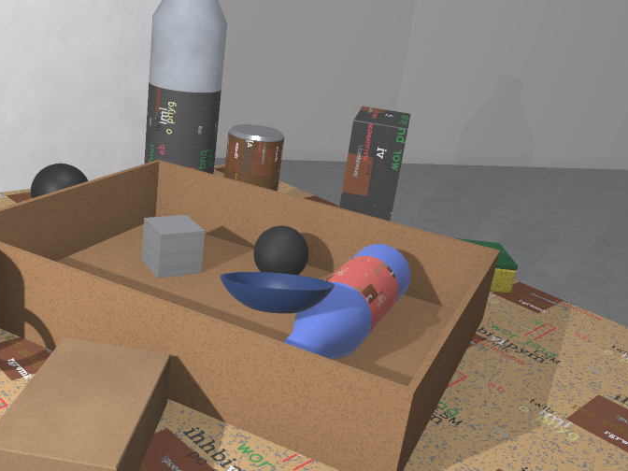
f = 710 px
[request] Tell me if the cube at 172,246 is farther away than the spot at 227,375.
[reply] Yes
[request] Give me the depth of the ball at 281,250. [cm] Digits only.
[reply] 70.2
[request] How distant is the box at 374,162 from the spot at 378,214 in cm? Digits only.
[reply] 6.2
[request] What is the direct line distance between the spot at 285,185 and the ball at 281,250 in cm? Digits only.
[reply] 37.2
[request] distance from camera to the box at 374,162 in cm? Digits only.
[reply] 80.4
